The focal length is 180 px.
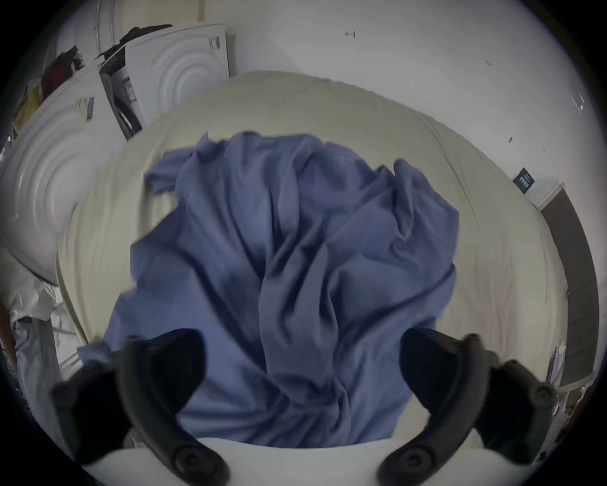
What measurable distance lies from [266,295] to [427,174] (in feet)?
1.171

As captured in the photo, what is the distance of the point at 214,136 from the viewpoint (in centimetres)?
27.7

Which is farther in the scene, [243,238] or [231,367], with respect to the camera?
[243,238]

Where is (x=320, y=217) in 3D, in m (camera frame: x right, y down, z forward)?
(0.018, -0.029, 0.191)

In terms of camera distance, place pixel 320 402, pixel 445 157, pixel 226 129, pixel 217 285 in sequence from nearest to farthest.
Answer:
pixel 320 402
pixel 217 285
pixel 226 129
pixel 445 157

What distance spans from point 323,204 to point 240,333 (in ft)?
0.519

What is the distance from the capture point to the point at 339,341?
14.0 cm

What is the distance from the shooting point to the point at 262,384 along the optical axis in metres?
0.118

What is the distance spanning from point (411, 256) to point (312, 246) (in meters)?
0.111

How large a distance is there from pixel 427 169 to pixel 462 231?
149mm

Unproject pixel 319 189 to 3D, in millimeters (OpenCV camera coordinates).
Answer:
(19, -66, 210)

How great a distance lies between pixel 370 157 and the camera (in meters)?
0.279

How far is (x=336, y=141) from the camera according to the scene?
290mm

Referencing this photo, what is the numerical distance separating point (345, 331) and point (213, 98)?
65.2 cm

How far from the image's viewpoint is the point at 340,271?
6.36 inches

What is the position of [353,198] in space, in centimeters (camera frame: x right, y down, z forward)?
(5.9, -5.3, 20.3)

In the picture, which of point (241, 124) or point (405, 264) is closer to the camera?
point (405, 264)

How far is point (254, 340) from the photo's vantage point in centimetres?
13.7

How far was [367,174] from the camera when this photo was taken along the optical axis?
8.56 inches

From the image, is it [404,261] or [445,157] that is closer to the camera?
[404,261]

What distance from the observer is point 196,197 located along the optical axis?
17.5cm

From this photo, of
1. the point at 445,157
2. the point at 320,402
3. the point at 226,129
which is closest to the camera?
the point at 320,402

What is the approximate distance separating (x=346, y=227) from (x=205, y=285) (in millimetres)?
151
